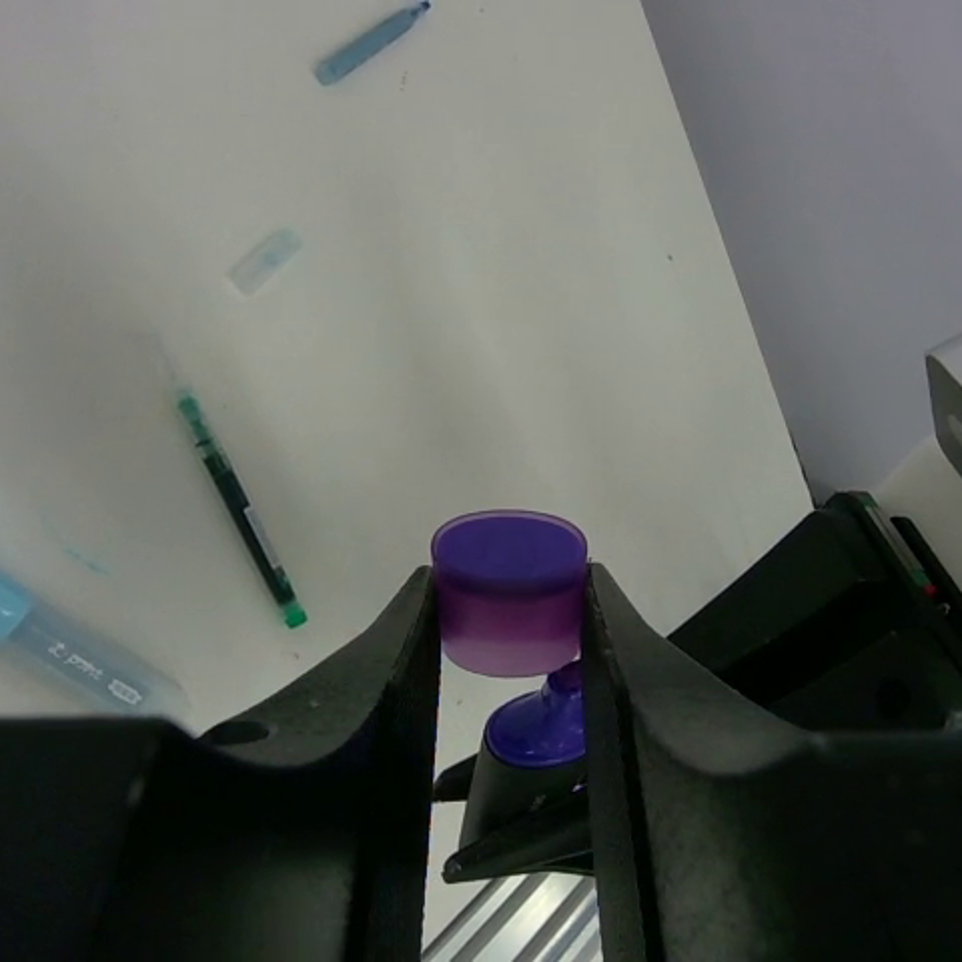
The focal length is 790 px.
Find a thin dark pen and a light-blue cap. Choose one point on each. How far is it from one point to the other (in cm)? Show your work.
Thin dark pen: at (239, 512), depth ~ 34.5 cm
Light-blue cap: at (263, 263), depth ~ 37.6 cm
Offset across the image ~ 11.8 cm
Depth offset = 37.6 - 34.5 = 3.1 cm
Straight-line distance = sqrt(offset across the image**2 + depth offset**2) = sqrt(11.8**2 + 3.1**2) = 12.2 cm
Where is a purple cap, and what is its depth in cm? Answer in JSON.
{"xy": [508, 582], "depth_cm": 12.9}
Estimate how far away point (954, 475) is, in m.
0.174
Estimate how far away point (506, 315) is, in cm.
48.0
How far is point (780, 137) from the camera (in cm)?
66.2
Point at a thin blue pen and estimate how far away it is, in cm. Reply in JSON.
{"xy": [371, 45], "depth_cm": 43.4}
